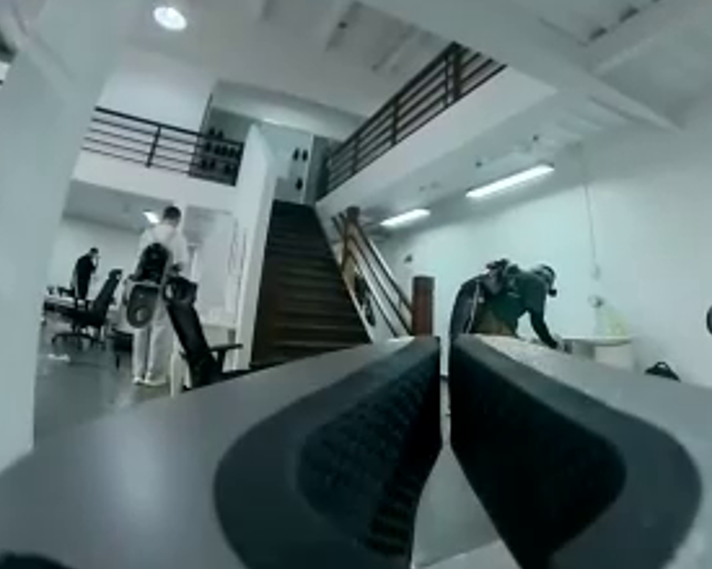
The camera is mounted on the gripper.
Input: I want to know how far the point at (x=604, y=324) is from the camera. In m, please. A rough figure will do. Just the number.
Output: 3.0
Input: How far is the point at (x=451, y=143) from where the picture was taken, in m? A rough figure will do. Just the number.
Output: 3.1
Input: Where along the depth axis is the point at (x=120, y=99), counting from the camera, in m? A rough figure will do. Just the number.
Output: 5.0
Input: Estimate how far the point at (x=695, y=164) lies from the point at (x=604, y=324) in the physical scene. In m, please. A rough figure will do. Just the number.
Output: 1.5
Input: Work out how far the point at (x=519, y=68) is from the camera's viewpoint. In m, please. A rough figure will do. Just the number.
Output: 1.8
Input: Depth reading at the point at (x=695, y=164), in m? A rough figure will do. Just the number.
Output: 2.2
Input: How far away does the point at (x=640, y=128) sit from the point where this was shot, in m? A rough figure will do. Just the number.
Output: 2.5
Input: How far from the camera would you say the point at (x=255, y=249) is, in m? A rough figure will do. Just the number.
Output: 3.0
